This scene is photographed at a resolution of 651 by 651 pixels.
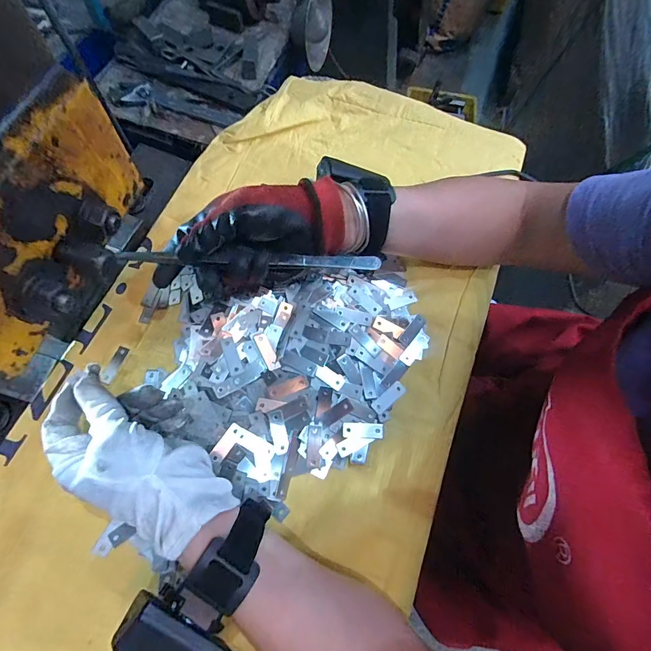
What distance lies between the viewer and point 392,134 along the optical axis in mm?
439

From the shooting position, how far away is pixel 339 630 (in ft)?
0.763

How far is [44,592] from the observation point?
0.275 meters

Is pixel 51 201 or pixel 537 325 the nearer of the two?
pixel 51 201

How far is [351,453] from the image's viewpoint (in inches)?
12.50

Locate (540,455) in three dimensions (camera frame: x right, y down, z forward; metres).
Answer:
(0.162, 0.098, 0.285)

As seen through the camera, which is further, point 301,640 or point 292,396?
point 292,396

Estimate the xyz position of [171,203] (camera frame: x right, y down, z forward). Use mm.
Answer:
(-163, -130, 401)

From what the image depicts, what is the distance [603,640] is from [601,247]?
24.9cm

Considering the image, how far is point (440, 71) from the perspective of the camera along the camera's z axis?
5.090 feet

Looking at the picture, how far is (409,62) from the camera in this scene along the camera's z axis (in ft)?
4.735

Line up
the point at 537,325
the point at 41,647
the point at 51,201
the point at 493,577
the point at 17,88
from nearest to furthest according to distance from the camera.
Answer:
1. the point at 17,88
2. the point at 51,201
3. the point at 41,647
4. the point at 493,577
5. the point at 537,325

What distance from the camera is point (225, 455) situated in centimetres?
31.0

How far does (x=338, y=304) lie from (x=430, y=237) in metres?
0.104

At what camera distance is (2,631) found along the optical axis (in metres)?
0.262

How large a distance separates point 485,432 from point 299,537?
0.851ft

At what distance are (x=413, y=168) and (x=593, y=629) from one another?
417 millimetres

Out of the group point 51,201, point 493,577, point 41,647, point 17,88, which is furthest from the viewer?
point 493,577

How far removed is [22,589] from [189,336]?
217mm

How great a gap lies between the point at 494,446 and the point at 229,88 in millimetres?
789

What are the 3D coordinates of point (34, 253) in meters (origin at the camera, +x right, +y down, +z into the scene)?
(-0.169, -0.042, 0.219)

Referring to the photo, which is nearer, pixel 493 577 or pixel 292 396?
pixel 292 396

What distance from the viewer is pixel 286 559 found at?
251 millimetres
